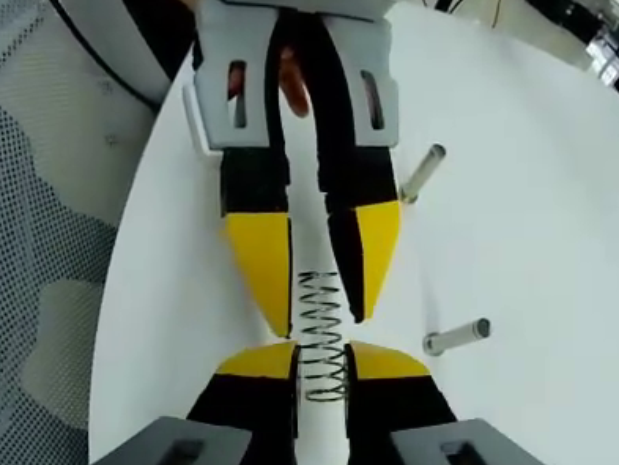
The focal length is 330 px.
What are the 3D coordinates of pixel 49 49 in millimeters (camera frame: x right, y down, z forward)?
(-181, -119, 151)

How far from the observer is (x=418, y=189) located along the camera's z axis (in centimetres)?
24.2

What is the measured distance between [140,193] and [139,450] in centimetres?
20.7

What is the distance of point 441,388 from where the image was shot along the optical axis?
192mm

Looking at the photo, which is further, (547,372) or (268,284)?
(547,372)

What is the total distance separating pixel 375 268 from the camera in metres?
0.126

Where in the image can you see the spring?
(323, 331)

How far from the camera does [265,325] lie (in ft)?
0.645

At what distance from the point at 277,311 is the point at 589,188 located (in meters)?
0.428

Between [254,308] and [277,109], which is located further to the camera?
[254,308]

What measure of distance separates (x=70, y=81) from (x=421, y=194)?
11.31 inches

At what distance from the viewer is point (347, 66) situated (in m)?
0.120

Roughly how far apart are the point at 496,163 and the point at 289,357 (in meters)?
0.296

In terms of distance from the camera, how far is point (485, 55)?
1.334 feet

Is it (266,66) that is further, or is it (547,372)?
(547,372)

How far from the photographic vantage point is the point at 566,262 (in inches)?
10.03

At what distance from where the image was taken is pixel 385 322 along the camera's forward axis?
0.685ft

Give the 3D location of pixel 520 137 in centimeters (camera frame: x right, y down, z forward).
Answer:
(24.8, -10.5, 32.4)
